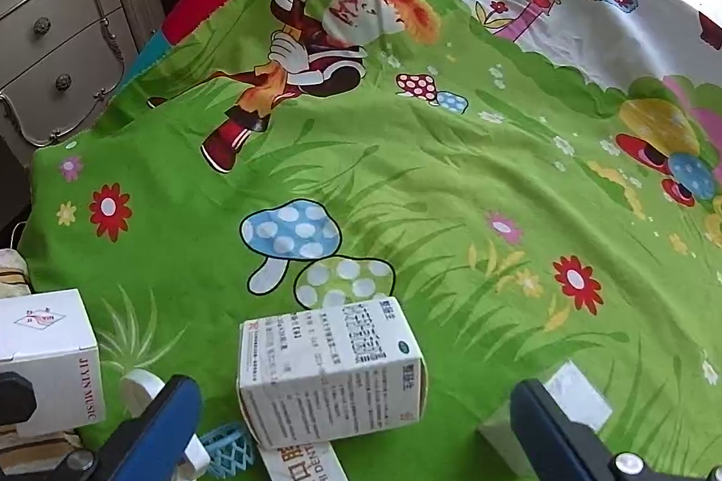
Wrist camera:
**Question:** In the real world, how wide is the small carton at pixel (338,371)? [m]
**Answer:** 0.066 meters

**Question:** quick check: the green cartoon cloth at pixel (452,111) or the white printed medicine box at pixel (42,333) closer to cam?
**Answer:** The white printed medicine box

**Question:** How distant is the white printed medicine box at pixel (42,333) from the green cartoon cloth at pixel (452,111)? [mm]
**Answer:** 293 millimeters

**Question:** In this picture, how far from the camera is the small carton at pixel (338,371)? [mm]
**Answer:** 133 millimeters

